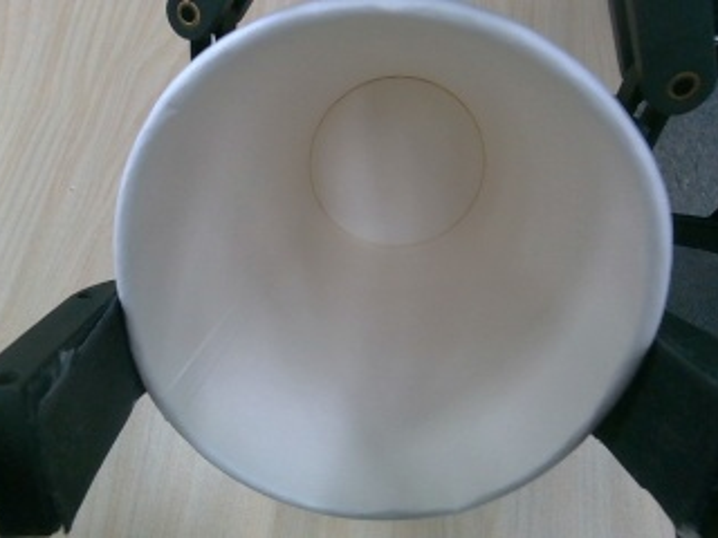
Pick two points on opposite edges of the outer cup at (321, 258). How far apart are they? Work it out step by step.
Physical size ≈ 7.9 cm
Endpoints: (117, 258), (667, 258)
Size in the image = 667 − 117 = 550 px
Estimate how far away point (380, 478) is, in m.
0.086
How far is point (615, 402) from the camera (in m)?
0.075
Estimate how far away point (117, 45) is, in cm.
27.9
